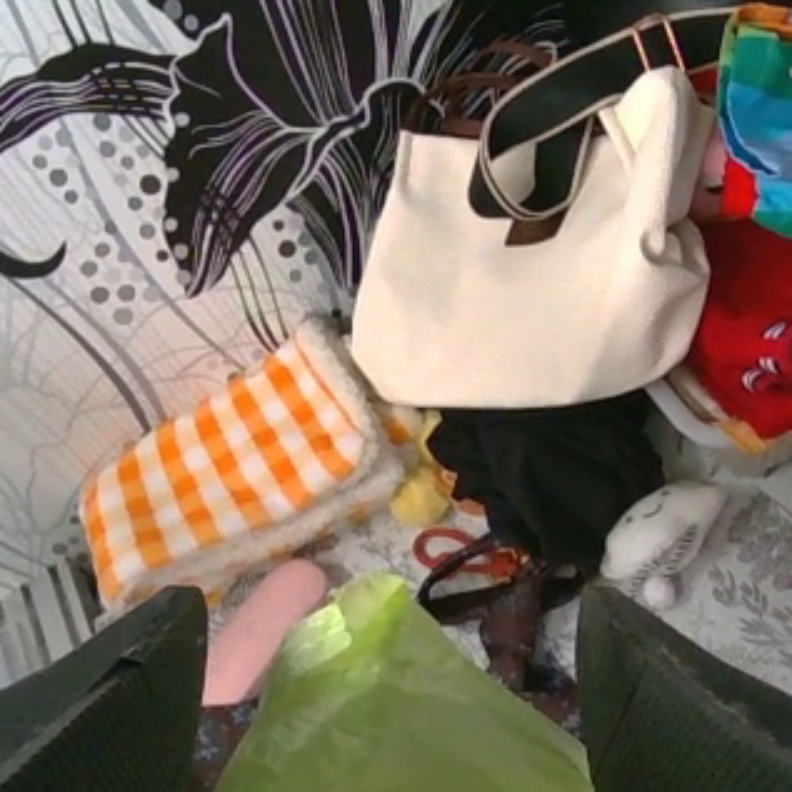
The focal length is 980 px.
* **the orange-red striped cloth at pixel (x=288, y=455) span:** 0.24 m.
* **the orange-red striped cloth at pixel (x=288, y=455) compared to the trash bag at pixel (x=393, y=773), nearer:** The trash bag.
